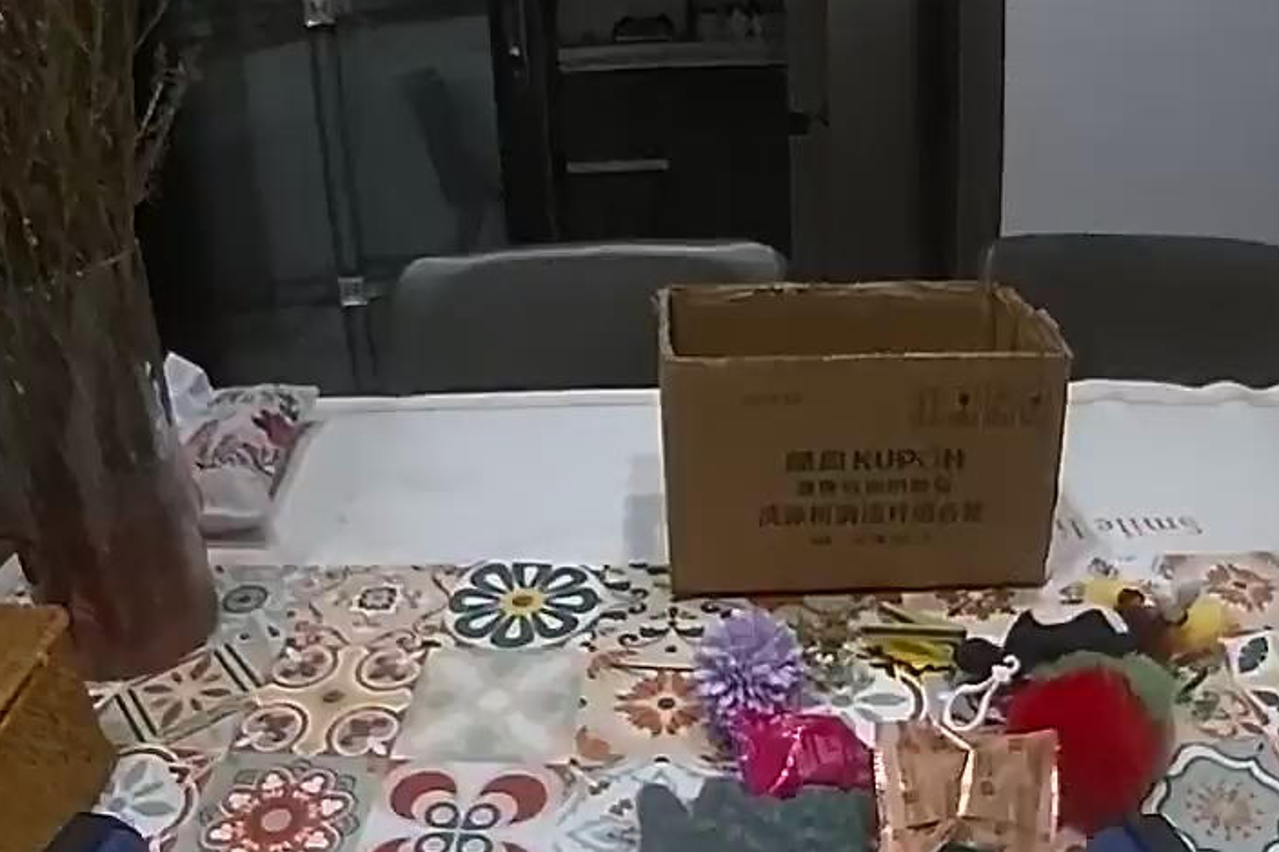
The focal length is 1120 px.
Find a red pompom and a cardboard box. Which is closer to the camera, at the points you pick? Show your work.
Red pompom: pixel (1107, 760), depth ~ 45.5 cm
Cardboard box: pixel (876, 431), depth ~ 60.4 cm
Comparison: 45.5 < 60.4
Closer to the camera: red pompom
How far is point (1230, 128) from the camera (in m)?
1.54
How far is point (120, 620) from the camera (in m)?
0.62
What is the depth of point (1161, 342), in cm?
96.9
